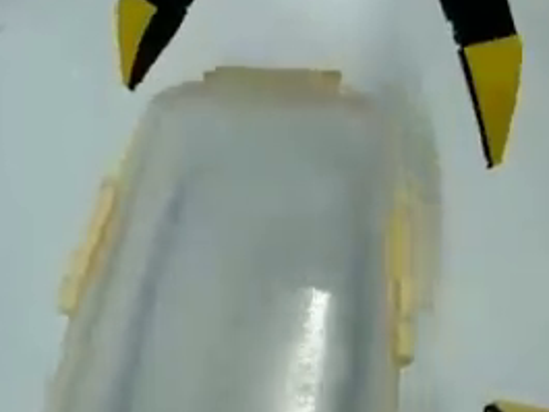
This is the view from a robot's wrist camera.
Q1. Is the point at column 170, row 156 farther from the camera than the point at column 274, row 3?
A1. Nope

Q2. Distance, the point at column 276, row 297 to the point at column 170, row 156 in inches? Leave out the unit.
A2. 4.4

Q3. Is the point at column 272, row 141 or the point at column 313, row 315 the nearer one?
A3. point at column 313, row 315

